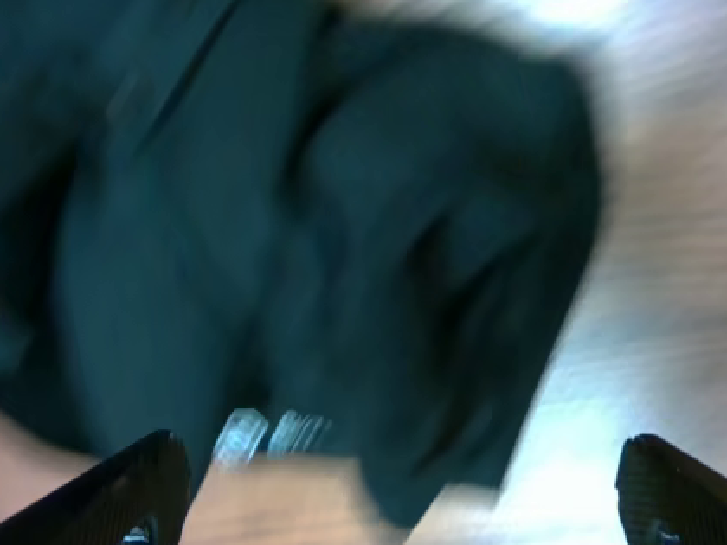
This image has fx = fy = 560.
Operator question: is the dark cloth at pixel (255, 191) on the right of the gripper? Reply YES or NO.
NO
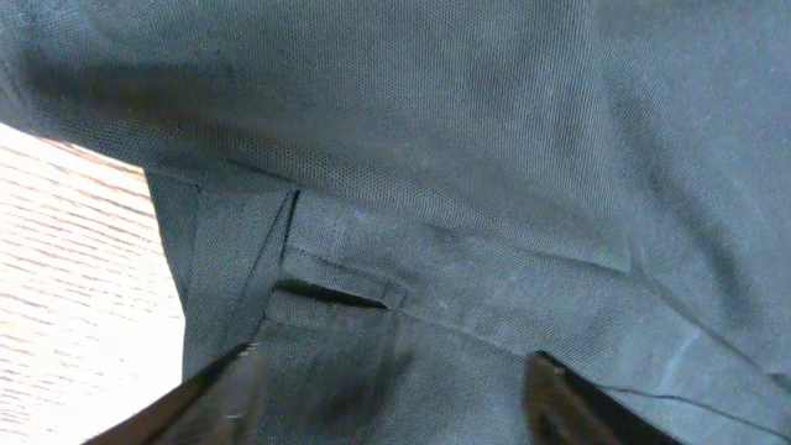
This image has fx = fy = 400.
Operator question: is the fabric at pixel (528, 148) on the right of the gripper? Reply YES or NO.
YES
